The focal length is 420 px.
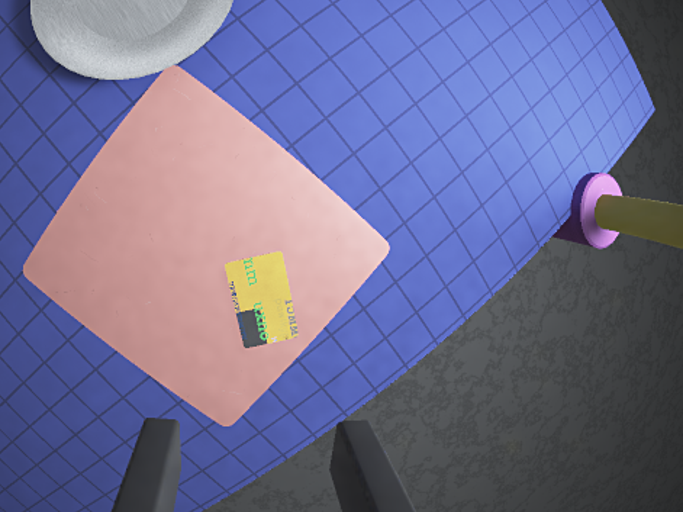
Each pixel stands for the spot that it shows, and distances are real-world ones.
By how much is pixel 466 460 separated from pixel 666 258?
1.243 m

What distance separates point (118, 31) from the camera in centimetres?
30.3

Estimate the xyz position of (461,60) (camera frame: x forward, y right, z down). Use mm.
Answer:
(396, 134, -199)

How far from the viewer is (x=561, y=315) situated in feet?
4.520

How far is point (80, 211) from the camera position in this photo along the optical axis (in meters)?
0.326

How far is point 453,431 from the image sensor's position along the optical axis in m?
1.344

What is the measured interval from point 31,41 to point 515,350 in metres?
1.480

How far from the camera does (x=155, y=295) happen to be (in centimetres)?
35.8

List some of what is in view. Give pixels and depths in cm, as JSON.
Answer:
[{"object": "card", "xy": [261, 299], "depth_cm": 38.3}]

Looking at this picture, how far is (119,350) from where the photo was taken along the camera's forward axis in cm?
35.7

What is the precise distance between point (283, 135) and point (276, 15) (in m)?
0.117

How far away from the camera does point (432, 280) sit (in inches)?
16.78

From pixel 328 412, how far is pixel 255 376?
0.091 m

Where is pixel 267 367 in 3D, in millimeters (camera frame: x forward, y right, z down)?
(398, -71, 110)

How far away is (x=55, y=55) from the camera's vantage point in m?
0.279
